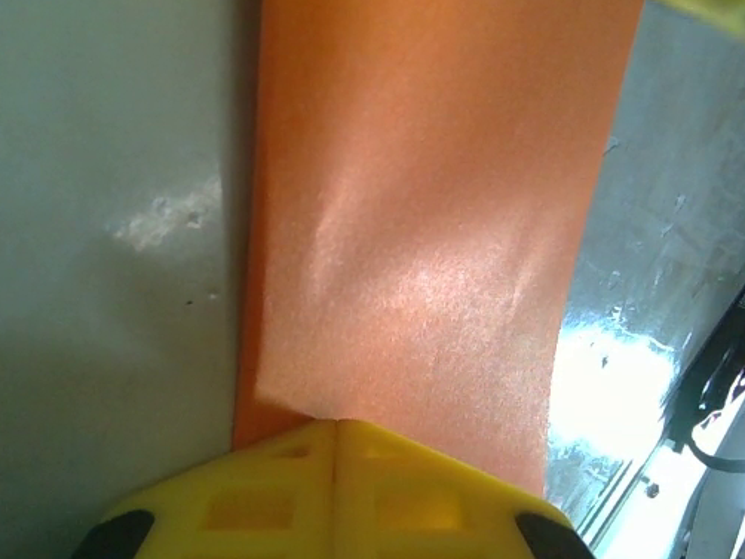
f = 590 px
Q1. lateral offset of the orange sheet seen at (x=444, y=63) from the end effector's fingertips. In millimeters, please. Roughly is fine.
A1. 15 mm to the right.

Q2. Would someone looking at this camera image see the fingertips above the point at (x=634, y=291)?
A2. No.

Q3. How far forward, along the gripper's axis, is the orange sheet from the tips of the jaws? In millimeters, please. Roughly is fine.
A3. 12 mm.

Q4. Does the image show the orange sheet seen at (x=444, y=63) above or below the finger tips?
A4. Above.

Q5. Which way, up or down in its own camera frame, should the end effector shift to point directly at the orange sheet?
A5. Up.

